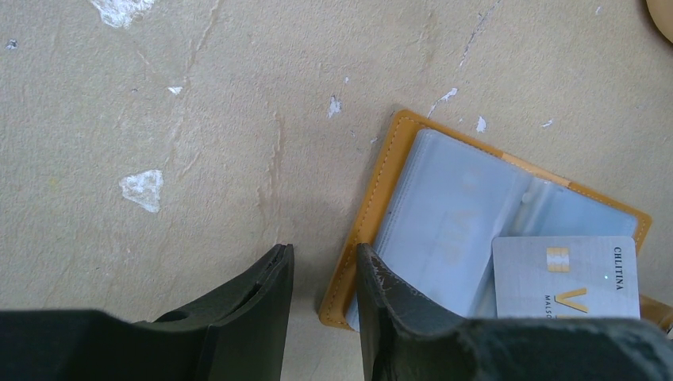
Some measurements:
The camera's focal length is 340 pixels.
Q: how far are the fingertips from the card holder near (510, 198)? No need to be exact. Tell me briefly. The Euclidean distance from the gripper fingertips to the card holder near (510, 198) is 4 inches.
